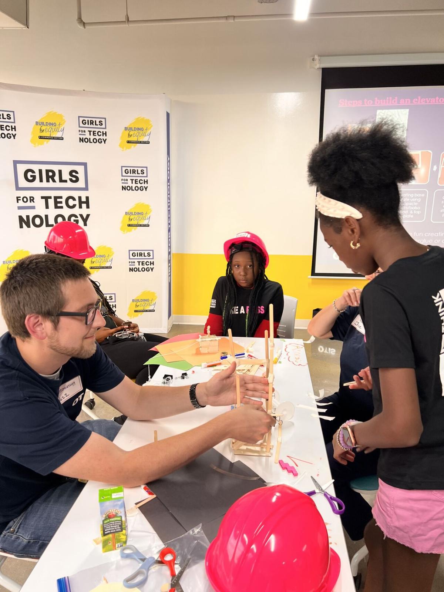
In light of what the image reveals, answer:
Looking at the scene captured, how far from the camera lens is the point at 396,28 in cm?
457

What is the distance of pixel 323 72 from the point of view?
475cm

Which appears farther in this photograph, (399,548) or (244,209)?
(244,209)

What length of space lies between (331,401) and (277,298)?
3.45 feet

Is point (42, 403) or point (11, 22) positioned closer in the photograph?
point (42, 403)

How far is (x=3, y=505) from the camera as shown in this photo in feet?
4.44

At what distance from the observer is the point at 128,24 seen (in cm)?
462

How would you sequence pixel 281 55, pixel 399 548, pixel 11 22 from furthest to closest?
1. pixel 281 55
2. pixel 11 22
3. pixel 399 548

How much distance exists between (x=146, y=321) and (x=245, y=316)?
8.18 feet

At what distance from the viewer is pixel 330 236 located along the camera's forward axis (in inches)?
49.0

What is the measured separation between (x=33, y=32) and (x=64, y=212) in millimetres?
2482

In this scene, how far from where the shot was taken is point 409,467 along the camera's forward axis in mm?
1150

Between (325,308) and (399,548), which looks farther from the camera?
(325,308)

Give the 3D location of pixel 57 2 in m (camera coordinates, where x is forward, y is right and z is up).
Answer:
(4.85, -2.08, 3.73)

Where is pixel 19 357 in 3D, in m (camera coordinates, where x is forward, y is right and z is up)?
(1.31, -0.70, -0.21)

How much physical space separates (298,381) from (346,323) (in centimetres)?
50

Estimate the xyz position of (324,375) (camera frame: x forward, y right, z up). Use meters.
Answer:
(4.10, 1.10, -0.85)

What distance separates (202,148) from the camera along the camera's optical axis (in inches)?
206

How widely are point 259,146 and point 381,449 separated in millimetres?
4641

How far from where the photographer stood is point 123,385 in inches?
66.9

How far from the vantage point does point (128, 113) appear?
465 centimetres

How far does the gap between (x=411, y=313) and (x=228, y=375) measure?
81 centimetres

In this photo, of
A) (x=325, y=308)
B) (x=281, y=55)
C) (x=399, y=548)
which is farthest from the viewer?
(x=281, y=55)
